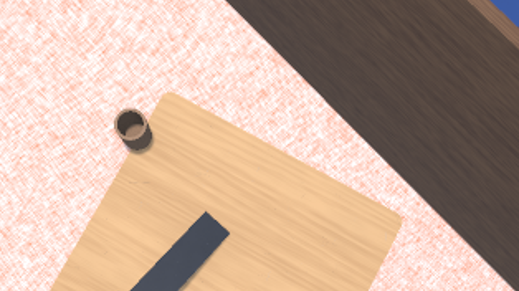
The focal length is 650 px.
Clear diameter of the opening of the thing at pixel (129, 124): 3.4 centimetres
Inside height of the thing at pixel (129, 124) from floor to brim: 6.9 centimetres
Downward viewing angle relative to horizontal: 79°
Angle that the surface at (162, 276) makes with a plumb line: 72°
